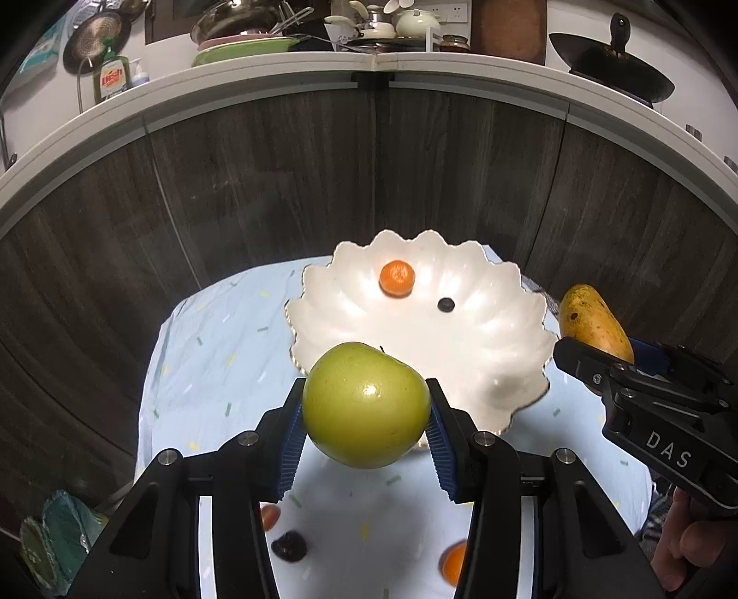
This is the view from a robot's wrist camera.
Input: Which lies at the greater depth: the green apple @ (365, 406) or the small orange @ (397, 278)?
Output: small orange
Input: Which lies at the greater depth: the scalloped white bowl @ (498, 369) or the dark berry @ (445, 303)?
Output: dark berry
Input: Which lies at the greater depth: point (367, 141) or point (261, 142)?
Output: point (367, 141)
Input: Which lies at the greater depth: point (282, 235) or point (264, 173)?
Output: point (282, 235)
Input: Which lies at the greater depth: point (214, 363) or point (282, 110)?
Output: point (282, 110)
